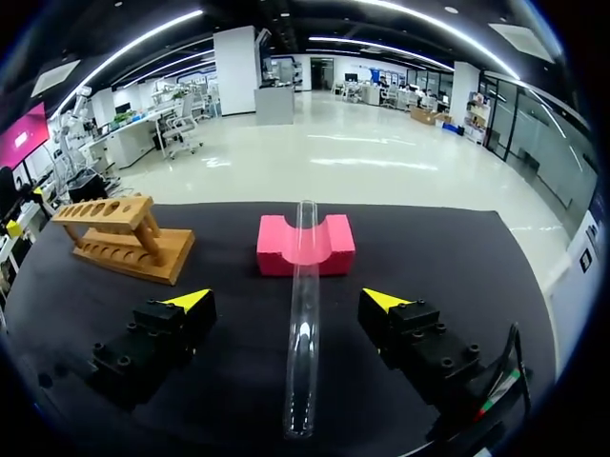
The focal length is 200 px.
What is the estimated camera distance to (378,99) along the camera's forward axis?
4.821 meters

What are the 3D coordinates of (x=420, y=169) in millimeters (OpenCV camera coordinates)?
(1652, -667, 2158)

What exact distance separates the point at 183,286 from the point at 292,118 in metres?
3.705

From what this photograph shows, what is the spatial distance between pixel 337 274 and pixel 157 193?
2269 millimetres

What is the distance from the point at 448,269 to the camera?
0.559 feet

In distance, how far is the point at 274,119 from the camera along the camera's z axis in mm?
3346

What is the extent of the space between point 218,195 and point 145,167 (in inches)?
74.15

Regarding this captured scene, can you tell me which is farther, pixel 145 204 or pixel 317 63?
pixel 317 63

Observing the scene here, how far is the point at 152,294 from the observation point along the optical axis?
15.7 cm

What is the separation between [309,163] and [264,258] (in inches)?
85.18

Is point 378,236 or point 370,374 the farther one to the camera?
point 378,236

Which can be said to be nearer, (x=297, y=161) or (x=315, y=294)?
(x=315, y=294)

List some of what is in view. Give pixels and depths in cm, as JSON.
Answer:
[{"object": "test tube", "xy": [303, 325], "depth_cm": 13.5}, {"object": "pink block", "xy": [277, 249], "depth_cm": 15.9}]

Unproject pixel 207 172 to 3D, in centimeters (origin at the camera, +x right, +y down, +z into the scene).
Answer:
(-97.2, -55.9, 211.5)

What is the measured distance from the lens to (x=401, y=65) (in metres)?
4.344

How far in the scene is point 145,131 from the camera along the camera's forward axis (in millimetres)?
2732

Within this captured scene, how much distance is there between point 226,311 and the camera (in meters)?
0.151

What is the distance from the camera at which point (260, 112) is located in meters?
3.268
